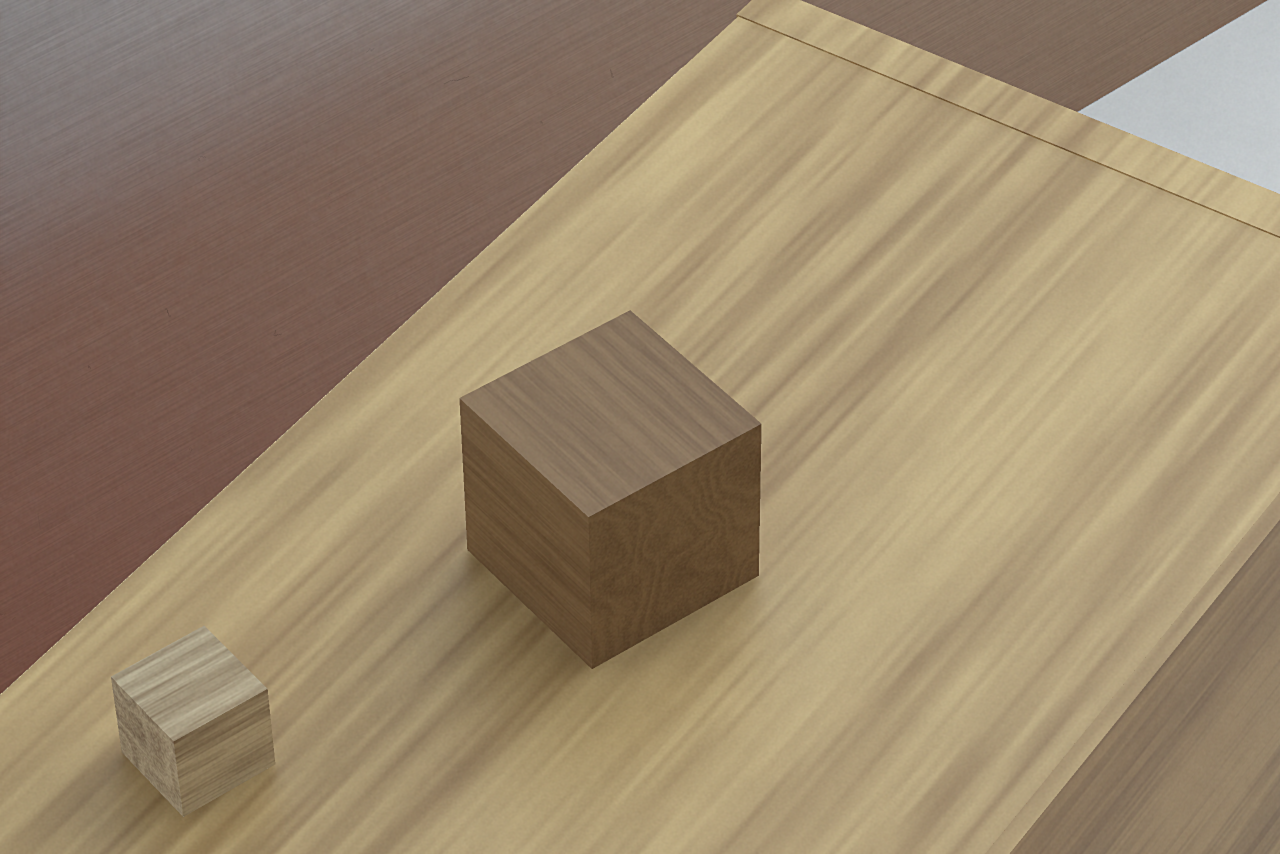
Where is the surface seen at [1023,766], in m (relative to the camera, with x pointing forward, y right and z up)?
(0.815, 0.078, -0.069)

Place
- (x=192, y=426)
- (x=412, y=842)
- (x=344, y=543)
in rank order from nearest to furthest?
(x=412, y=842)
(x=344, y=543)
(x=192, y=426)

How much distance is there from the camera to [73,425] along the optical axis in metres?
1.394

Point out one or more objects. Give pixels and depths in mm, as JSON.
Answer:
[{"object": "cube", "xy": [611, 487], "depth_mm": 811}]

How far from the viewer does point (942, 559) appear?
2.816ft

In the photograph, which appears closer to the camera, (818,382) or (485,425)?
(485,425)

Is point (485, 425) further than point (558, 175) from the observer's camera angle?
No

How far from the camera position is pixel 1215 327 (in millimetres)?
912

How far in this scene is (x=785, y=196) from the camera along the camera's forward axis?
3.105 ft

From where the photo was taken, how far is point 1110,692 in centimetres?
83.0

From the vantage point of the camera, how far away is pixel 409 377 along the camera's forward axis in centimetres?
90.1

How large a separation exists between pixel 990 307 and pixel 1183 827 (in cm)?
12.5

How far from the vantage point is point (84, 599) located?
144.8 centimetres

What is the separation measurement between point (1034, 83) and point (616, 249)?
30.67 inches

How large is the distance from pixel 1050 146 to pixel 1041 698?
180mm

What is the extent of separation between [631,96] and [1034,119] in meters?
0.552

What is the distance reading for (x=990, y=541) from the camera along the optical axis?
0.862 meters

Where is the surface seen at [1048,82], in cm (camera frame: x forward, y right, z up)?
(169.3, 17.2, 14.5)
